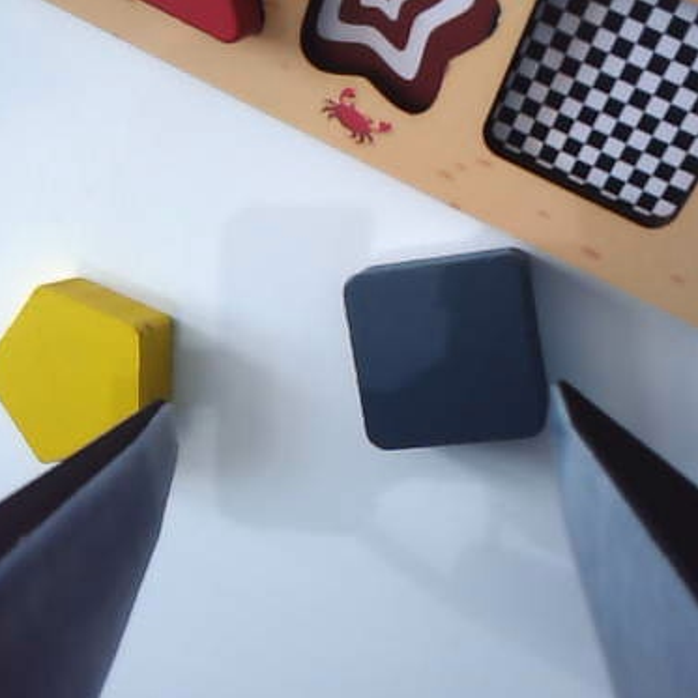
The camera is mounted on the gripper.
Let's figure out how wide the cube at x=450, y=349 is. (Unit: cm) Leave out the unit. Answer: 3.3
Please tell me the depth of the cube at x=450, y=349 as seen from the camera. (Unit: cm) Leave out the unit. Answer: 14.5
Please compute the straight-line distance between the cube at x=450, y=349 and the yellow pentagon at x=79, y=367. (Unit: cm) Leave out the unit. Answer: 7.2
